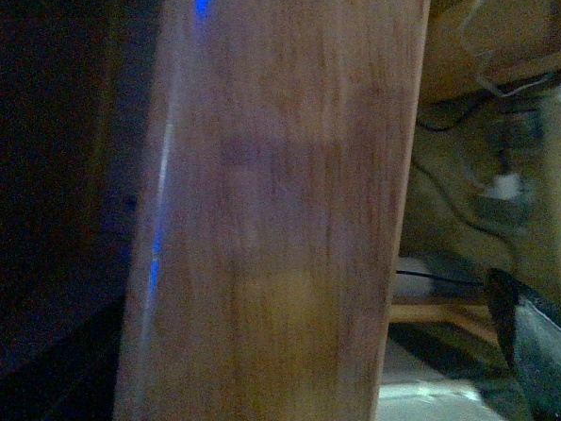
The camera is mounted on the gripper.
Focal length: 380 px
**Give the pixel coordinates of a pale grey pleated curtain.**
not in this picture

**left shift needed to align gripper with the close wooden board at (283,205)? Return a boolean.**
true

